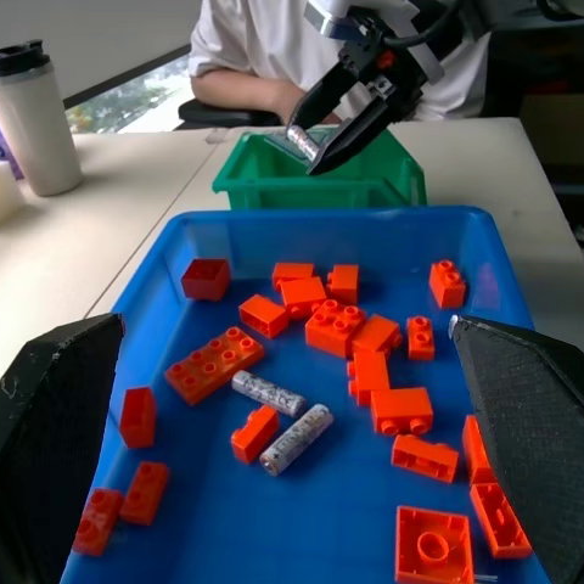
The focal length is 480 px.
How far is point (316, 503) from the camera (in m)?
0.24
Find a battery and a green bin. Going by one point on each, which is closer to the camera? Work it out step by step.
Battery: pixel (305, 431), depth ≈ 25.3 cm
Green bin: pixel (248, 167), depth ≈ 44.5 cm
Compare the depths: 25.3 < 44.5
Answer: battery
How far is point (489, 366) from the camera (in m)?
0.09
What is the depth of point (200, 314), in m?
0.36
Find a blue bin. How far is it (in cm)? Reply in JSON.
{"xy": [235, 523], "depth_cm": 23.4}
